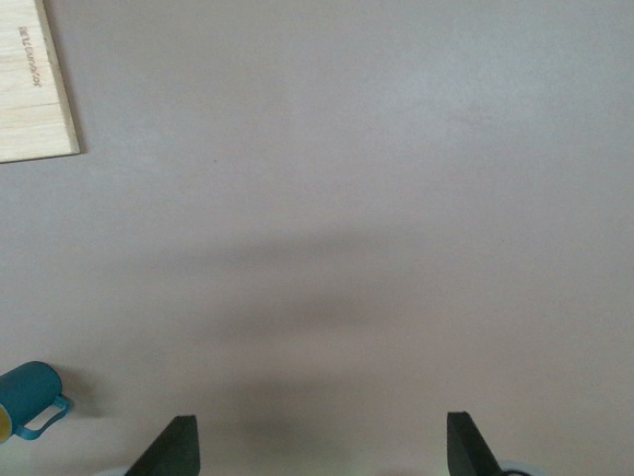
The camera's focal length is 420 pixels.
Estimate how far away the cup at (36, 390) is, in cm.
62.7
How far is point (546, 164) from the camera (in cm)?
52.4
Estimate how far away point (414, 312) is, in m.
0.59
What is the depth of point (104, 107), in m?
0.55
